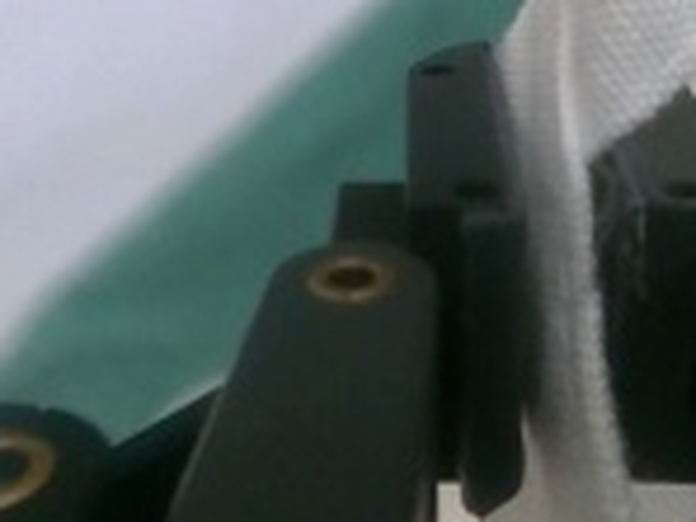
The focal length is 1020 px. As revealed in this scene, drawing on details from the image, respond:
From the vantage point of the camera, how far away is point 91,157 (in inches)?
8.85

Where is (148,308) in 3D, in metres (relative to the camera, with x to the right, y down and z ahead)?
(-0.038, 0.009, 0.205)

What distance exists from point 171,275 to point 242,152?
0.110 feet

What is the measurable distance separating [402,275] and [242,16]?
0.587 feet

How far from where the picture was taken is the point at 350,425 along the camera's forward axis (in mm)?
66

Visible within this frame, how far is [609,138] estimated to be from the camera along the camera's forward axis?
0.314ft

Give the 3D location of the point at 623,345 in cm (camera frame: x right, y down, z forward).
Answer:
(2.4, 0.7, 8.6)

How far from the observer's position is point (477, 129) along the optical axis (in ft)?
0.327

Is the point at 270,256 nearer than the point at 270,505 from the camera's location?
No

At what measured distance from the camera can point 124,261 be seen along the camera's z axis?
211 mm

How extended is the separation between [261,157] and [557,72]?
0.427 ft

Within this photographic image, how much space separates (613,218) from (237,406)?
39 millimetres

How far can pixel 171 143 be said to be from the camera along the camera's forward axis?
0.745 ft

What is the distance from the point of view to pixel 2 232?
0.704 feet

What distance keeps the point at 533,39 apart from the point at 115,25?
16.0 cm

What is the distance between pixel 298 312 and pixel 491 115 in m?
0.036

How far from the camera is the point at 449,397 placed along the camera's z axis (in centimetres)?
8.9

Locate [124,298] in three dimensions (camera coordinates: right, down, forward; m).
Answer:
(-0.043, 0.007, 0.207)

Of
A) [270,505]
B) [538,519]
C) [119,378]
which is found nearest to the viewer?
[270,505]

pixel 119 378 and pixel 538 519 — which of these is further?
pixel 119 378

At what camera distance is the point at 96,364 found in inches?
7.82

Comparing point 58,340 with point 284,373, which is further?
point 58,340

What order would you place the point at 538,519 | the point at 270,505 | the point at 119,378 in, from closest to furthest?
the point at 270,505, the point at 538,519, the point at 119,378
